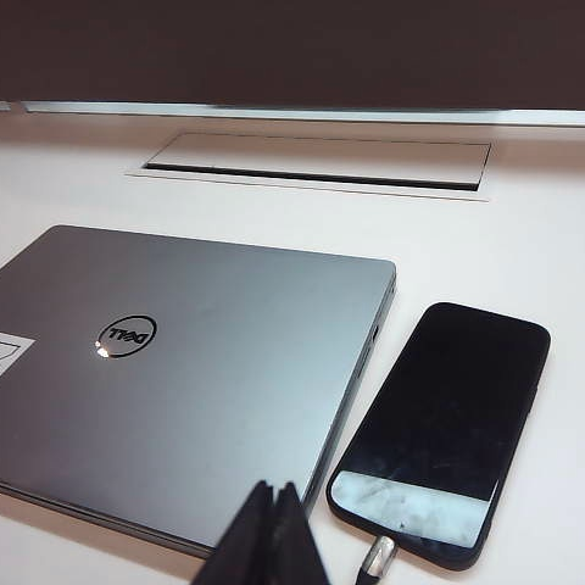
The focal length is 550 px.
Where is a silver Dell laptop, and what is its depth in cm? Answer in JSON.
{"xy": [189, 372], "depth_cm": 34.6}
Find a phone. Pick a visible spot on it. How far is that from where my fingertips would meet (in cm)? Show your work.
Where the fingertips would meet: at (278, 506), depth ≈ 9.6 cm
Phone: at (418, 475), depth ≈ 28.2 cm
Ahead = object depth − fingertip depth = 28.2 − 9.6 = 18.6 cm
Right of the fingertips ≈ 5.4 cm
Down from the fingertips ≈ 5.7 cm
Distance = √(ahead² + right² + down²) = √(18.6² + 5.4² + 5.7²) = 20.2 cm
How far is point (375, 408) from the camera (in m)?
0.318
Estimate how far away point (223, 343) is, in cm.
36.1
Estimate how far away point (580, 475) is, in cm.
28.2
